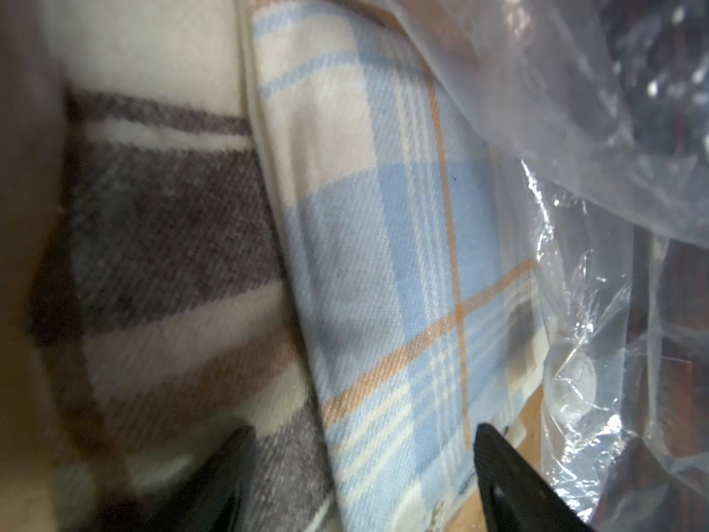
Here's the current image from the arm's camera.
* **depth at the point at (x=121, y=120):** 0.07 meters
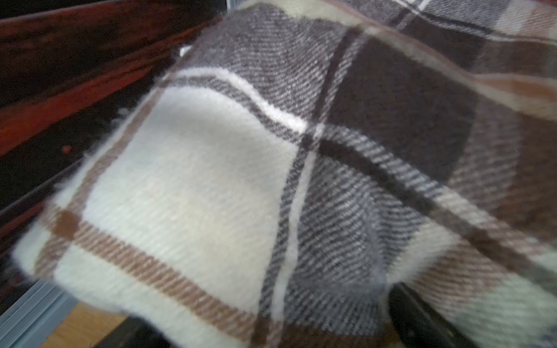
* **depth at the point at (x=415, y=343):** 0.07 meters
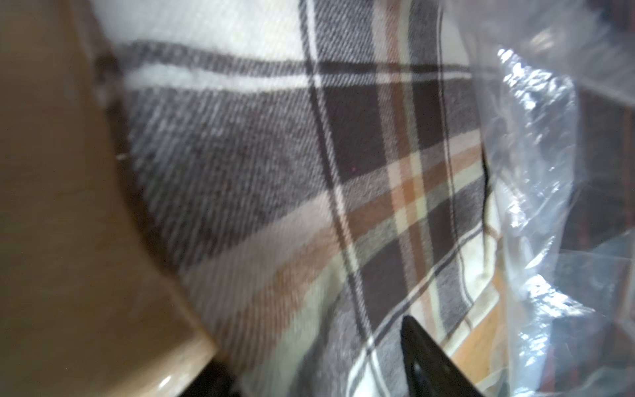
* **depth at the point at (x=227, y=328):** 0.08 meters
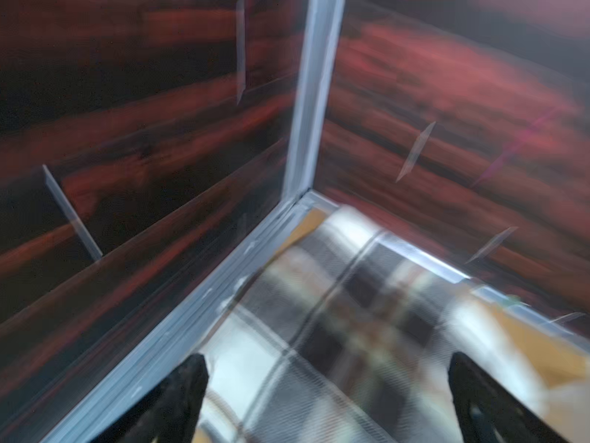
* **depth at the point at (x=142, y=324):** 0.40 meters
